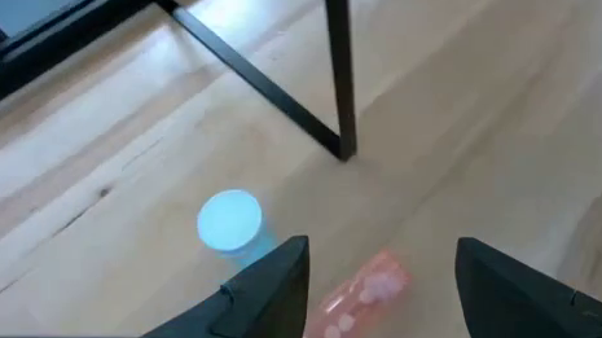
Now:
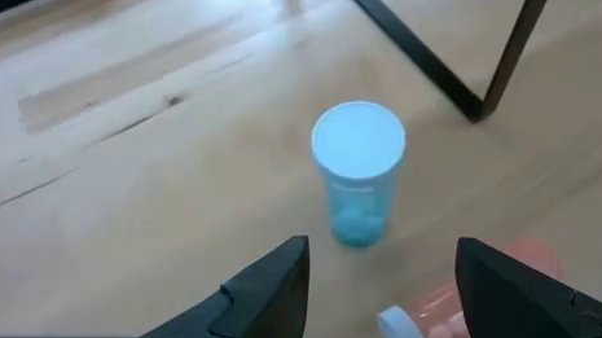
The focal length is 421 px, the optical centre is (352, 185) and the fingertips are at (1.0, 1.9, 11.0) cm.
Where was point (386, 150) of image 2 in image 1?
[248, 225]
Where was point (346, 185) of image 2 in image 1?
[229, 253]
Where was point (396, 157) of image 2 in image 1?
[256, 227]
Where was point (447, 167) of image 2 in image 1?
[325, 204]
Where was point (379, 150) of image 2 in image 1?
[244, 226]
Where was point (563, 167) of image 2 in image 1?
[413, 185]
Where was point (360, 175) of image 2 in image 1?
[236, 245]
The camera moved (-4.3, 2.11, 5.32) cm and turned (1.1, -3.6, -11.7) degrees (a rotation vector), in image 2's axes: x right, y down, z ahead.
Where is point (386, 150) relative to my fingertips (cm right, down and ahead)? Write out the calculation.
Same point in image 1: (248, 225)
Lens distortion: small
Corrected for the turn = (248, 225) rotated by (-1.1, 3.6, 11.7) degrees = (269, 214)
Shift in x = 269 - 386 = -117 px
Pixels from centre = 269 - 352 = -83 px
Depth = (focal length · move right - pixels from centre · move ahead) / shift = (421 · (-4.3) - (-83) · 5.32) / (-117) = (-1810.3 - (-441.56)) / (-117) = -1368.74 / (-117) = 11.7 cm
Right of the camera = (x - centre x) · depth / focal length = (386 - 352) · 11.7 / 421 = 0.9 cm
Down from the camera = (y - centre y) · depth / focal length = (150 - 185) · 11.7 / 421 = -1.0 cm
From the fingertips = (right, down, depth) - fingertips = (0.9, -1.0, 11.7) - (1.0, 1.9, 11.0) = (-0.1, -2.9, 0.7) cm
Is that point where the fingertips would close? no
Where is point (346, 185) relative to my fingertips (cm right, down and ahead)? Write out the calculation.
Same point in image 1: (229, 253)
Lens distortion: small
Corrected for the turn = (229, 253) rotated by (-1.1, 3.6, 11.7) degrees = (245, 237)
Shift in x = 245 - 346 = -101 px
Pixels from centre = 245 - 352 = -107 px
Depth = (focal length · move right - pixels from centre · move ahead) / shift = (421 · (-4.3) - (-107) · 5.32) / (-101) = (-1810.3 - (-569.24)) / (-101) = -1241.06 / (-101) = 12.3 cm
Right of the camera = (x - centre x) · depth / focal length = (346 - 352) · 12.3 / 421 = -0.2 cm
Down from the camera = (y - centre y) · depth / focal length = (185 - 185) · 12.3 / 421 = 0.0 cm
From the fingertips = (right, down, depth) - fingertips = (-0.2, 0.0, 12.3) - (1.0, 1.9, 11.0) = (-1.2, -1.9, 1.3) cm
Is that point where the fingertips would close? no
